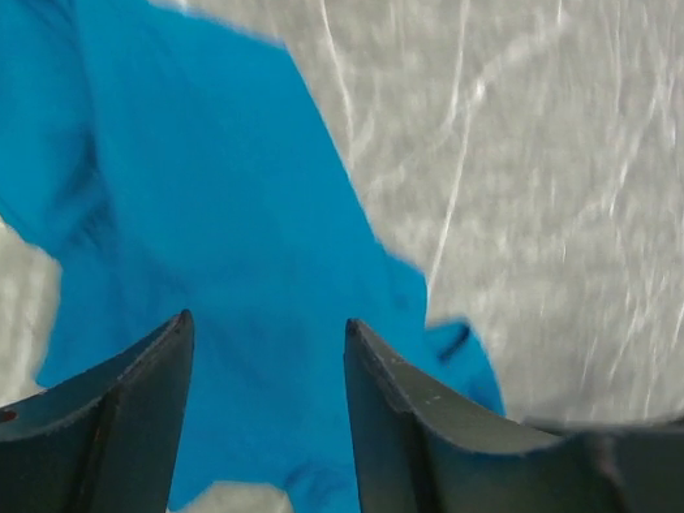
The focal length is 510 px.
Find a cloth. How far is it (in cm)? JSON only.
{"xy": [147, 139], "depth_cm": 31.0}
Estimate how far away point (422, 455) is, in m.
0.062
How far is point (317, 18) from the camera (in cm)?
37.5
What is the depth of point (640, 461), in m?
0.032
